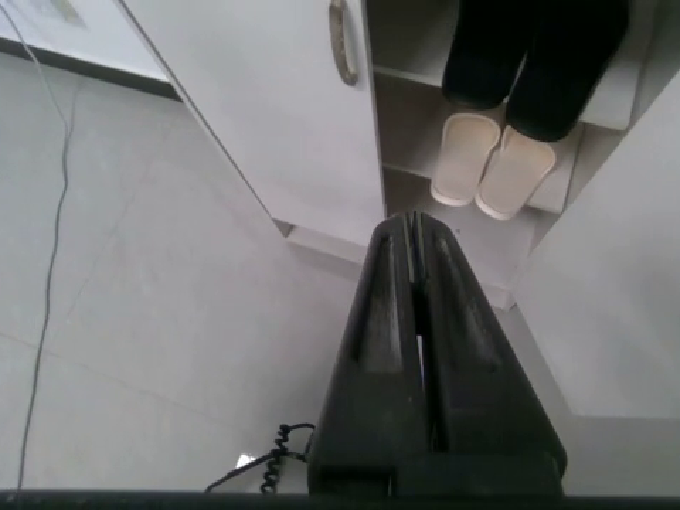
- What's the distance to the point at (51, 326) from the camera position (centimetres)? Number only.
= 123.7
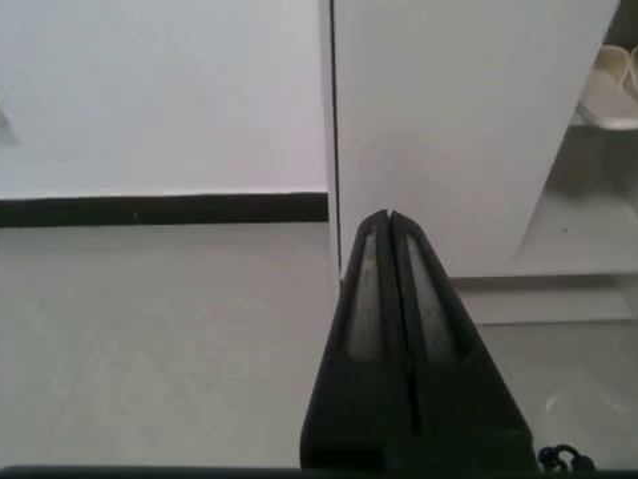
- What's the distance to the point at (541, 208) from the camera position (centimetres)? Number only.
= 74.1
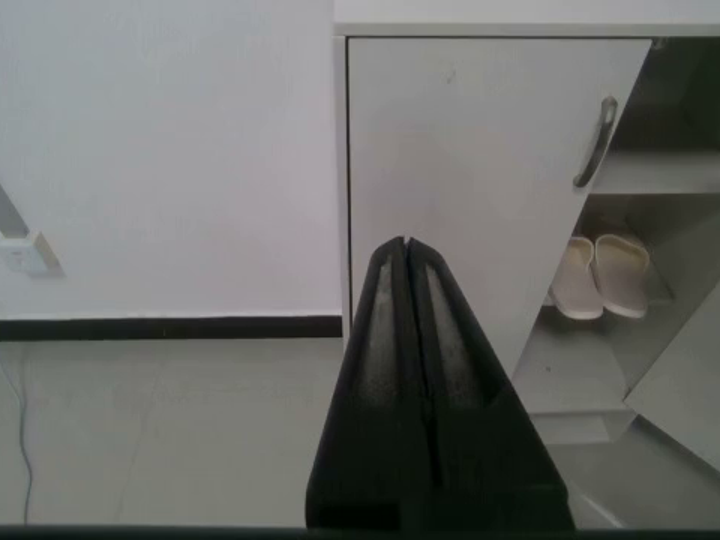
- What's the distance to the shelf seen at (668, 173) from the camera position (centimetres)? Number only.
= 63.7
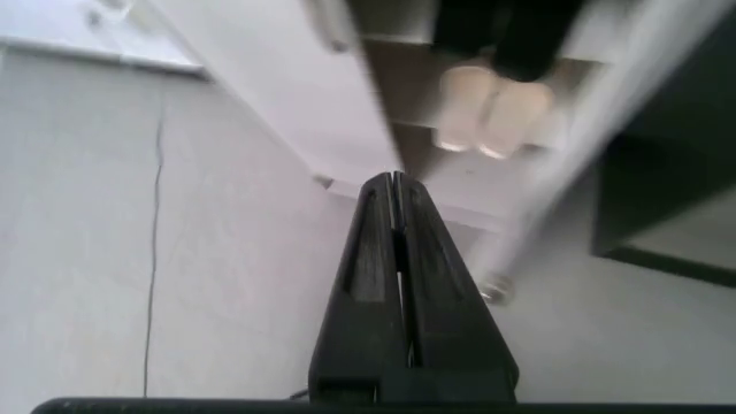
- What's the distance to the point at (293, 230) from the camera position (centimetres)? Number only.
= 114.2
